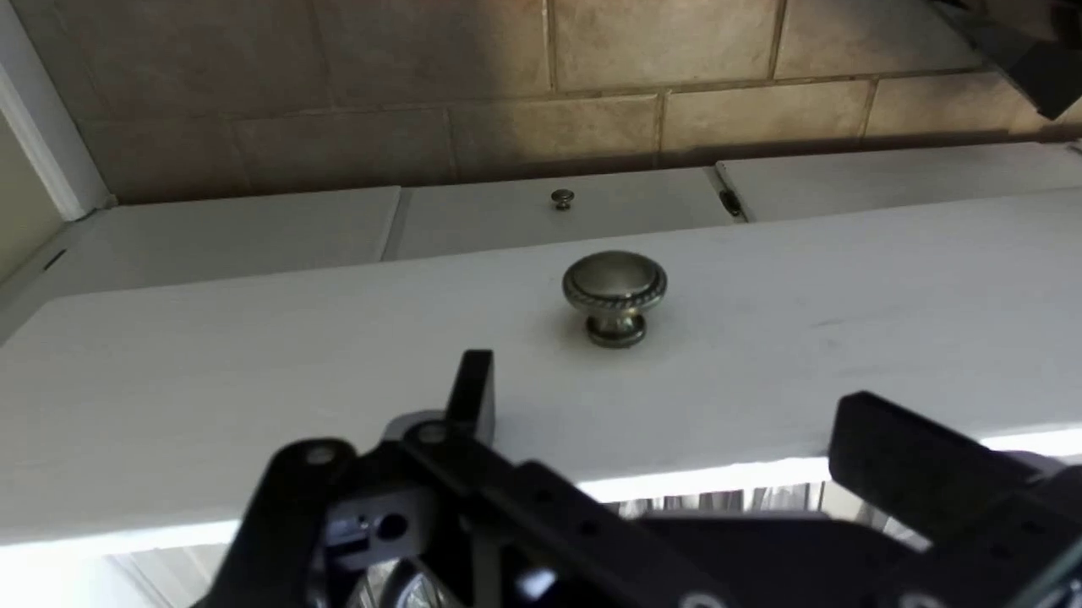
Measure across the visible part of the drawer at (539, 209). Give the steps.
True size ≈ 41.9 cm
Edges: (395, 225), (718, 191)
Apparent size = √((718 − 395)² + (225 − 191)²) = 325 px
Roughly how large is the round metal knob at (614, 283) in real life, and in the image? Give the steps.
True size ≈ 2.7 cm
Edges: (589, 336), (630, 252)
Apparent size = √((630 − 589)² + (336 − 252)²) = 93 px
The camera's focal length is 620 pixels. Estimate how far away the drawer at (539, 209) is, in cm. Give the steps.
Distance = focal length × true size / apparent size = 620 × 41.9 / 325 = 79.9 cm
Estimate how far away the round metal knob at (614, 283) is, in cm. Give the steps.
Distance = focal length × true size / apparent size = 620 × 2.7 / 93 = 18.0 cm
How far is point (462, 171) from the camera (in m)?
0.926
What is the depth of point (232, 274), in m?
0.712
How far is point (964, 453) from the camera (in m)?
0.112
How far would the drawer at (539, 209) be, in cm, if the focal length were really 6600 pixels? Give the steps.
Distance = focal length × true size / apparent size = 6600 × 41.9 / 325 = 850.9 cm
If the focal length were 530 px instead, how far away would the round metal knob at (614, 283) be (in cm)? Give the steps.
Distance = focal length × true size / apparent size = 530 × 2.7 / 93 = 15.4 cm
